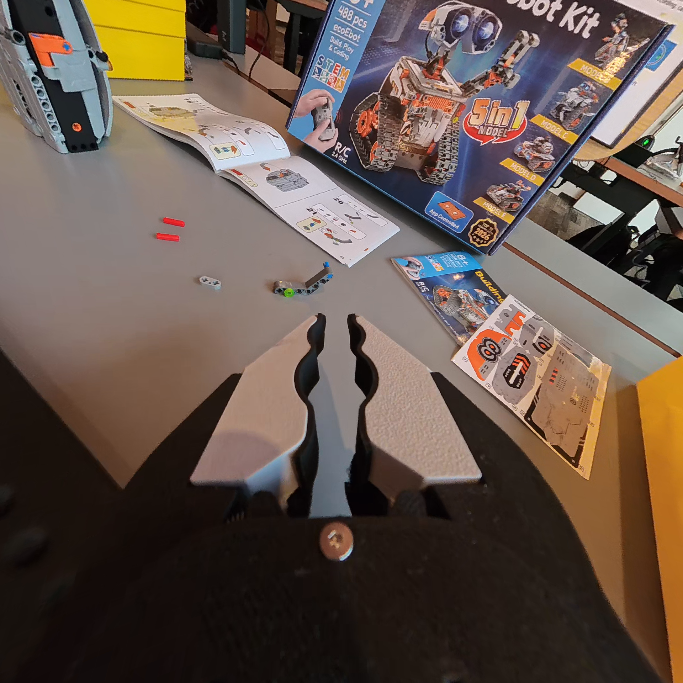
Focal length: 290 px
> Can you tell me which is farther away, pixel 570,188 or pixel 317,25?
pixel 570,188
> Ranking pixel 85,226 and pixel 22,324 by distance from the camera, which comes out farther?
pixel 85,226
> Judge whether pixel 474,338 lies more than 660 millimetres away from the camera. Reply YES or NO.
NO
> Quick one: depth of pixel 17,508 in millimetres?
106 millimetres
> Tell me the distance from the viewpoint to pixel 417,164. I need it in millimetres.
342 millimetres
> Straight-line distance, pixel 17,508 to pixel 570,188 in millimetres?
5053 millimetres
